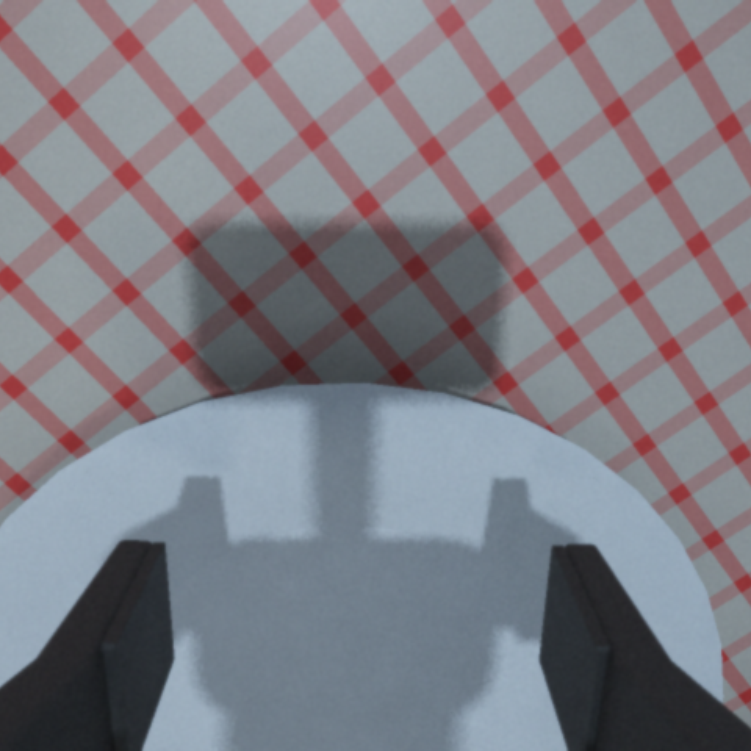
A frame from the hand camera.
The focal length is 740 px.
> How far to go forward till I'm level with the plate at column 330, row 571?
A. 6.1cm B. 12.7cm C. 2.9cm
A.
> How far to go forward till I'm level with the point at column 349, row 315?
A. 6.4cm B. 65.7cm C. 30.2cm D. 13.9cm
A.
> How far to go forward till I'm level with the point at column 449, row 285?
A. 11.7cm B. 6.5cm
B.
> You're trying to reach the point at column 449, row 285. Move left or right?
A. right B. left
A.
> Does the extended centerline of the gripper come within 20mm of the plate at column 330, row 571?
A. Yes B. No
B.
